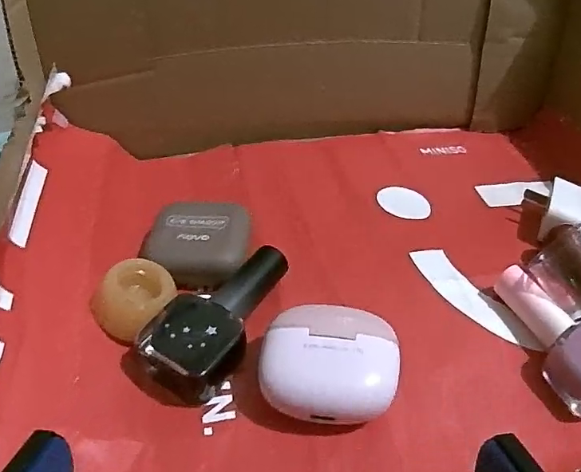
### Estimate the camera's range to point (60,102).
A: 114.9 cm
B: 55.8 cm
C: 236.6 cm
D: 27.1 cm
D

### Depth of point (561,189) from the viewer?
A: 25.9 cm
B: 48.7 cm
A

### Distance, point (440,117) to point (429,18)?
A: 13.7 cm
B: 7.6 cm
B

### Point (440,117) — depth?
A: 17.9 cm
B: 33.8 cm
B

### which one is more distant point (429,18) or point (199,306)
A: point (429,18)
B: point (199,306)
A

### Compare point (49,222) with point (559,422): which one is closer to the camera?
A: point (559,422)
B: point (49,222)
A

